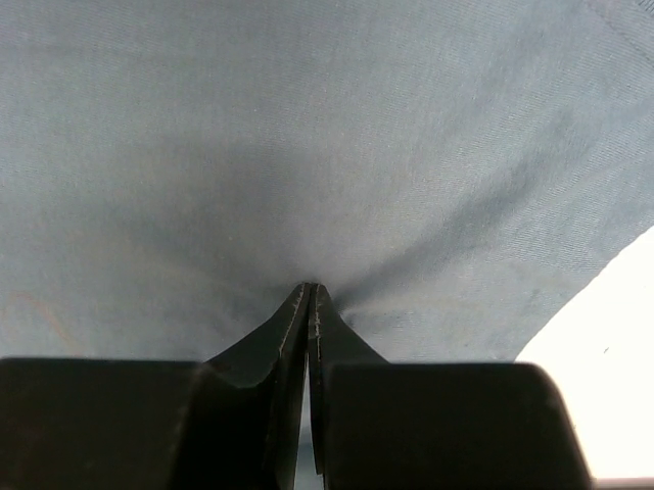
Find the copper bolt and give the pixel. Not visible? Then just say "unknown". unknown
Based on this photo, what's the distance between the spot at (382, 263) and the spot at (154, 105) (cm)? Round it. Write numbers in words. nine centimetres
Is the spot at (118, 143) nearer to the point the photo was taken from than the spot at (196, 264)? Reply YES or NO. YES
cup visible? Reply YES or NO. NO
